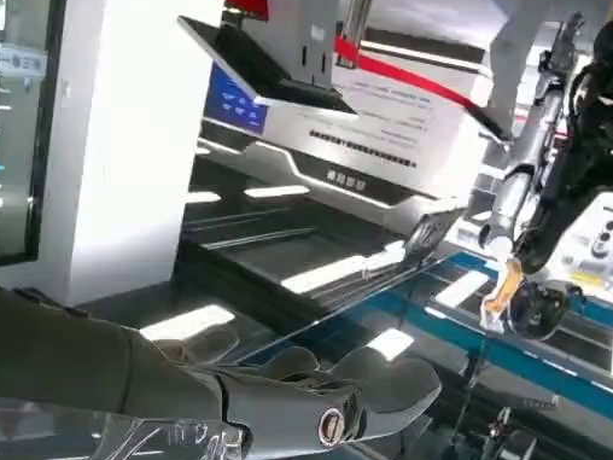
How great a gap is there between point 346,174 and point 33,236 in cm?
505.8

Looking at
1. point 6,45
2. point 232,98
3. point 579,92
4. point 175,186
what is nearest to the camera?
point 579,92

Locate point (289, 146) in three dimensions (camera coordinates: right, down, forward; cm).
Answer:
(-27.8, -130.0, 816.7)

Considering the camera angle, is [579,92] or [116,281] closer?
[579,92]

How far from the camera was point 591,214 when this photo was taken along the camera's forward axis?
1.724 m

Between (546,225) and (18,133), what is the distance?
320.3 cm

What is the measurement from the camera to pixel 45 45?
3243 millimetres

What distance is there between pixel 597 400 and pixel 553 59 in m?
3.212

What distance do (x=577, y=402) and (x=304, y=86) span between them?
3.793 m

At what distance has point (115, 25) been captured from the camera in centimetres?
313.3

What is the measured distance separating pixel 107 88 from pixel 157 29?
54.1 centimetres

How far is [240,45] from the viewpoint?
1.239 meters

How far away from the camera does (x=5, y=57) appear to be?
3094 mm

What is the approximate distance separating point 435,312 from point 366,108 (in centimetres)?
395.6

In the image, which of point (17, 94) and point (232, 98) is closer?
point (17, 94)

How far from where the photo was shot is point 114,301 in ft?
12.006

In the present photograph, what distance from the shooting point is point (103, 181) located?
337.6 centimetres

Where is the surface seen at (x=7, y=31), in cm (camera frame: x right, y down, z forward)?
(-185.6, -123.0, 317.3)

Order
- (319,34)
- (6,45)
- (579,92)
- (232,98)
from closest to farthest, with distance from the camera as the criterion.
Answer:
(319,34)
(579,92)
(6,45)
(232,98)

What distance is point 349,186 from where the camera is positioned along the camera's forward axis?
25.904ft

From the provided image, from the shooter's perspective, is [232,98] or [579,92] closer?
[579,92]

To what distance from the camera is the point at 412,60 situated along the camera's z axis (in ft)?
24.154

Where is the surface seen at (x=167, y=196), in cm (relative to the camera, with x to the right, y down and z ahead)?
(-104.2, -25.2, 388.2)
